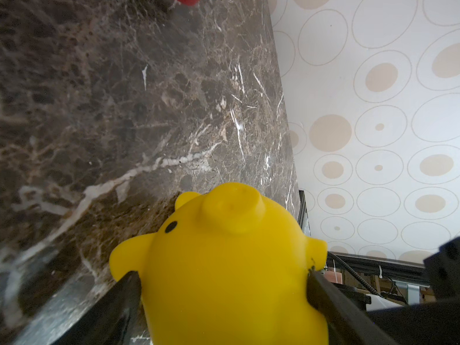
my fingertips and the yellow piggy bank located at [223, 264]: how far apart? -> approx. 0.8 inches
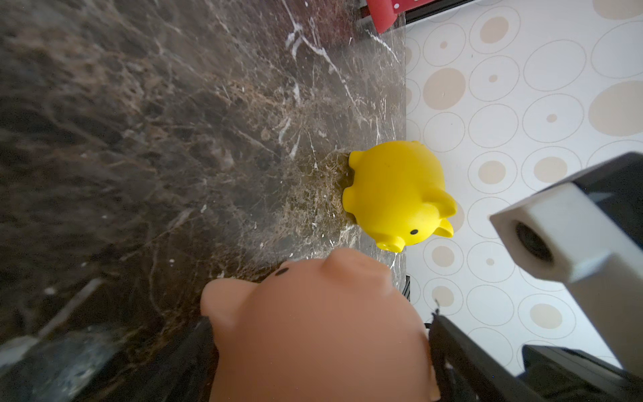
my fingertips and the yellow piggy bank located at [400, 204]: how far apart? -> approx. 6.1 inches
